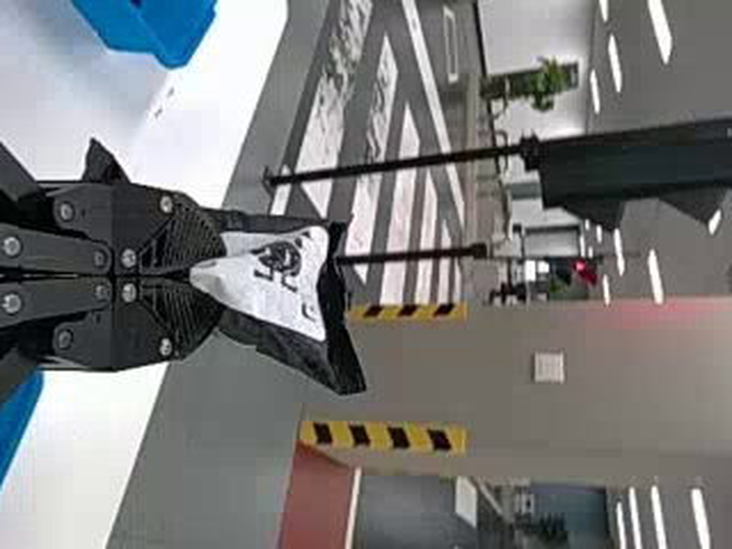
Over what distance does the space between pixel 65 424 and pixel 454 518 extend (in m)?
6.182

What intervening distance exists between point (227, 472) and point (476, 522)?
6724 mm

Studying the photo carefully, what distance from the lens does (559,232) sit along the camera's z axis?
10.154 metres

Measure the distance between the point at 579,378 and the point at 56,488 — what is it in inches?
81.46

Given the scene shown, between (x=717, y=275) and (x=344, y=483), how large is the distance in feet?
12.401

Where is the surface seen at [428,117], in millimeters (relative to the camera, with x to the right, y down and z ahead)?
(706, -1750, 5503)

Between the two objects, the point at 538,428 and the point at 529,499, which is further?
the point at 529,499

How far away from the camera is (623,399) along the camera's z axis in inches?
78.76

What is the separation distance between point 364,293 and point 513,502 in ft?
29.242

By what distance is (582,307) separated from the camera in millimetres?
2268

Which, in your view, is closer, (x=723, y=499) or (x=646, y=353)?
(x=646, y=353)

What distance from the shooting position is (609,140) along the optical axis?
1.808m

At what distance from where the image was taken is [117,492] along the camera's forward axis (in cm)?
48.4

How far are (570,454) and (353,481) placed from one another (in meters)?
1.529

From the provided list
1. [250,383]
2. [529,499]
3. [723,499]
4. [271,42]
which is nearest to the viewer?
[271,42]

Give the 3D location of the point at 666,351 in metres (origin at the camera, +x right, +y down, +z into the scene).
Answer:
(1.273, 0.324, 2.046)

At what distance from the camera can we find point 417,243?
479.8cm

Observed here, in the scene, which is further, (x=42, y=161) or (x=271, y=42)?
(x=271, y=42)

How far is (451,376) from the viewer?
90.50 inches

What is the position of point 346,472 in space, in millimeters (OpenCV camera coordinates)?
(-114, 1196, 3007)

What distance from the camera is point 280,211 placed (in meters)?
2.354

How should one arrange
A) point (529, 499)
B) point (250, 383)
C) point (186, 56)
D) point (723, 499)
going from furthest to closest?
1. point (529, 499)
2. point (723, 499)
3. point (250, 383)
4. point (186, 56)

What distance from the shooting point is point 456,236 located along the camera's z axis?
22.536 feet
